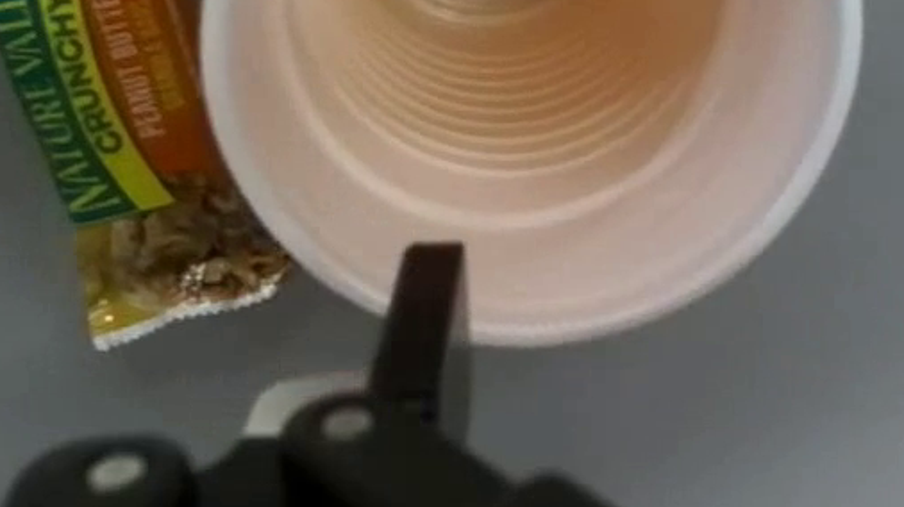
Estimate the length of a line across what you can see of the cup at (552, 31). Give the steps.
Actual span ≈ 9.0 cm
Opposite edges: (206, 31), (860, 31)
Span in the image = 860 − 206 = 654 px
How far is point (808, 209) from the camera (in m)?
0.330
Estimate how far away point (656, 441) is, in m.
0.352
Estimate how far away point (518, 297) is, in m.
0.217
